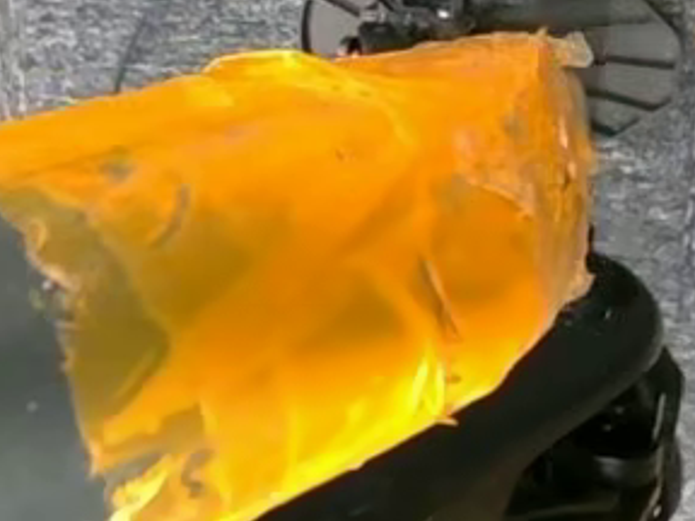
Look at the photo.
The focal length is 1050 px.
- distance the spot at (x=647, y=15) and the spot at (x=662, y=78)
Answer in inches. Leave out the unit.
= 1.5
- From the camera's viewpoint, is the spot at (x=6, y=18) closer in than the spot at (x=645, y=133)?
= No.
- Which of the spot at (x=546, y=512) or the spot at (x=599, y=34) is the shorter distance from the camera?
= spot at (x=546, y=512)
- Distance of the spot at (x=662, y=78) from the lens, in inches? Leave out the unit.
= 24.6
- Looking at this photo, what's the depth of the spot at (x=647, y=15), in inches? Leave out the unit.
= 24.1
